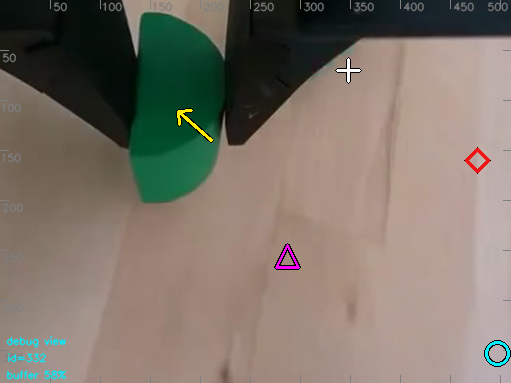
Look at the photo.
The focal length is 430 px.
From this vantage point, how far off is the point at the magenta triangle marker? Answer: It's 13.6 cm away.
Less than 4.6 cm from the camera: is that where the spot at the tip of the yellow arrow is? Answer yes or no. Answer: No
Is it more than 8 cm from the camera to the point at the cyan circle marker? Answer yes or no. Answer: Yes
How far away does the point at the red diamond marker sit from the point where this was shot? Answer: 18.5 cm from the camera.
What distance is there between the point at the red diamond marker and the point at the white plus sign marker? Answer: 7.2 cm or so.
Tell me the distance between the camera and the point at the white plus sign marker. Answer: It's roughly 15.8 cm from the lens.
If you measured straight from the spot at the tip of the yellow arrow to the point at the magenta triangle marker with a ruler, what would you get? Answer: Best guess: 6.3 cm.
